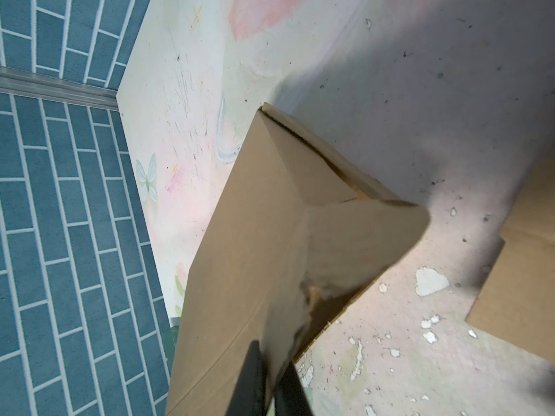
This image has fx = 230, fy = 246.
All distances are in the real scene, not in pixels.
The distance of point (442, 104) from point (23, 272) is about 619 mm.
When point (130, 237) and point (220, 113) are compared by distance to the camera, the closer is point (220, 113).
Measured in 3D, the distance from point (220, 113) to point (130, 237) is 397 mm.
